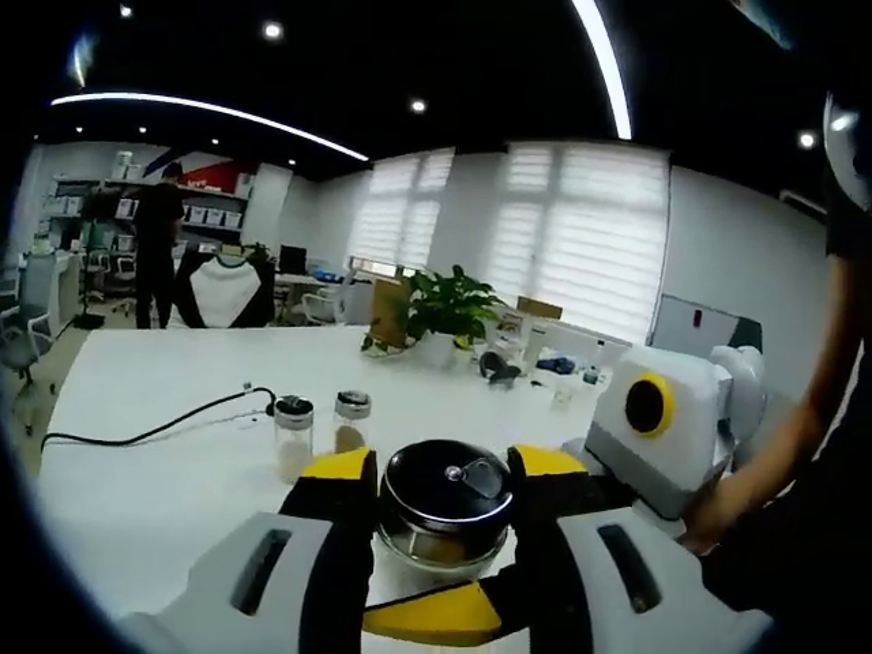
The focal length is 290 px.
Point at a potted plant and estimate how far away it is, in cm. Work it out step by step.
Pixel: (450, 307)
Edge pixels: (407, 335), (482, 282)
Size in pixels = √((482 − 407)² + (335 − 282)²) = 92 px
True size ≈ 31.7 cm
Distance from the camera = focal length × true size ÷ size in pixels = 290 × 31.7 ÷ 92 = 99.9 cm
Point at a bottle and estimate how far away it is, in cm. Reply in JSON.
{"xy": [294, 412], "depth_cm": 31.3}
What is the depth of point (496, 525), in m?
0.075
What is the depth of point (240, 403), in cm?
45.4
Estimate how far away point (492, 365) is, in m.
1.075
